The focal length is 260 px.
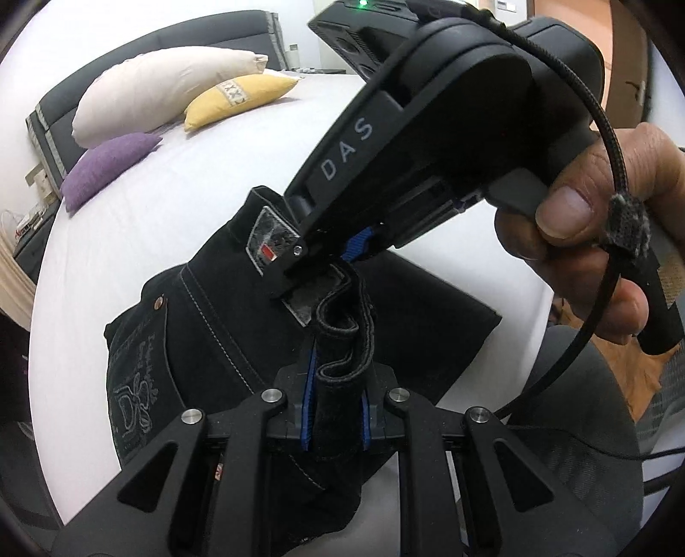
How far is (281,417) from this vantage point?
6.9 cm

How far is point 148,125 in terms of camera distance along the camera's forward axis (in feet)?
2.782

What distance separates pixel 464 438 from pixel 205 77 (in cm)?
136.9

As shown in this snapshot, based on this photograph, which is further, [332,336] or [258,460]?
[332,336]

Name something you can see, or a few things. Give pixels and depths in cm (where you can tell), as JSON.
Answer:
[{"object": "purple pillow", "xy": [107, 167]}, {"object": "white bed", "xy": [180, 201]}, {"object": "yellow pillow", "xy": [240, 99]}, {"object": "cream pillow", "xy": [162, 89], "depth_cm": 76.5}, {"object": "grey headboard", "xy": [46, 124]}]

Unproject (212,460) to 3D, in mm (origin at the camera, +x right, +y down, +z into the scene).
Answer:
(-36, 52, 58)

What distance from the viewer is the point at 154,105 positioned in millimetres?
793

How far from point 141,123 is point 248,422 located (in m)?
1.376

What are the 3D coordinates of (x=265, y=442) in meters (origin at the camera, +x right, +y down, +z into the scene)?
(-0.019, 0.043, 0.060)

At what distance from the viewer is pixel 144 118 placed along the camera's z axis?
810 millimetres

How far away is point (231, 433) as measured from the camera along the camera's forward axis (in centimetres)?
5.8

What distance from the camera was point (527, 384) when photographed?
0.173 meters

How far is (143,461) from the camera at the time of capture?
42mm

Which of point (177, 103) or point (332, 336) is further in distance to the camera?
point (177, 103)

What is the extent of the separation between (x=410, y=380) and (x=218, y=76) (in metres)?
1.326

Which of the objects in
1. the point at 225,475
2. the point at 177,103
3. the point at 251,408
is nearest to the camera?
the point at 225,475

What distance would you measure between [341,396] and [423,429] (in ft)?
0.091

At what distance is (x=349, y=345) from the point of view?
0.092m
